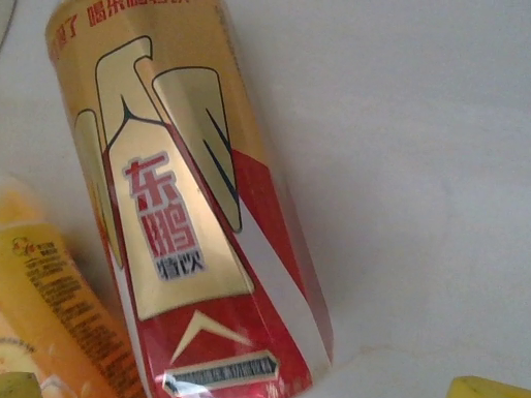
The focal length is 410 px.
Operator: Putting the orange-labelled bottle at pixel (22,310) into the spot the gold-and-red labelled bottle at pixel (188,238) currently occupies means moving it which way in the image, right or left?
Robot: right
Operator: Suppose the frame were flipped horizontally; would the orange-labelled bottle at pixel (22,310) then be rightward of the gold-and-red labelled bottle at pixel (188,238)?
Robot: yes
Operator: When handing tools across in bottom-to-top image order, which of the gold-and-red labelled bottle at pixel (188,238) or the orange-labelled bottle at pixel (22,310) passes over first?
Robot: the orange-labelled bottle
